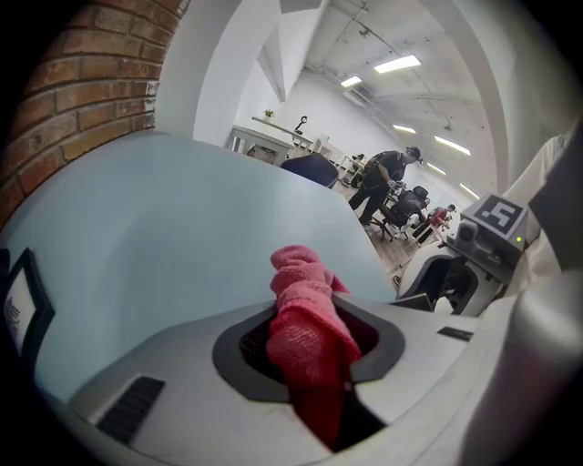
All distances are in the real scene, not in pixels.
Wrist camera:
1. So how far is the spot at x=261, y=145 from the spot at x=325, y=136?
about 197.8 inches
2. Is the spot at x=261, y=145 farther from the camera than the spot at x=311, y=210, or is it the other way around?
the spot at x=261, y=145
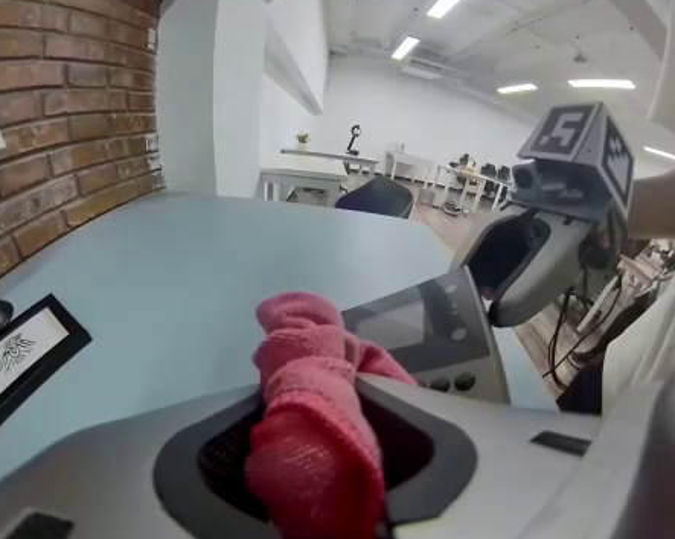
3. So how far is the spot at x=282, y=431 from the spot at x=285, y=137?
about 101.9 inches
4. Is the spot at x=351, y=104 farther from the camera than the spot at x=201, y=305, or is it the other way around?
the spot at x=351, y=104
